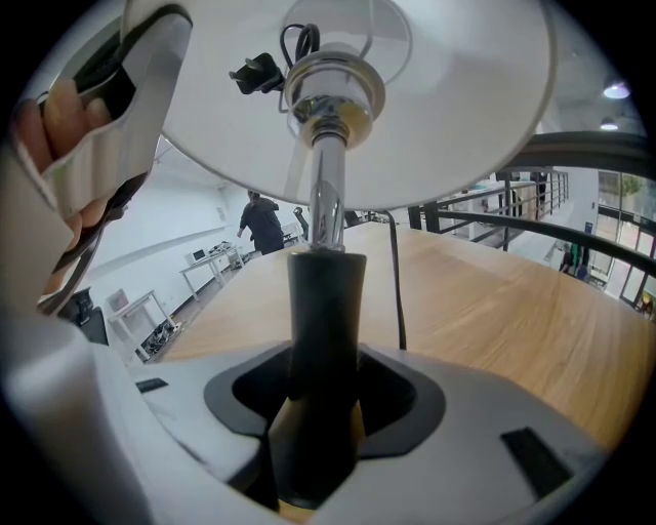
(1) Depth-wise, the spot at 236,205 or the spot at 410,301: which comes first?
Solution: spot at 410,301
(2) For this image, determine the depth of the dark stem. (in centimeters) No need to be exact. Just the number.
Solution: 7
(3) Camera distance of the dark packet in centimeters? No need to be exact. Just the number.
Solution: Not in view
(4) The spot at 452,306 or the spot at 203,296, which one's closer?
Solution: spot at 452,306
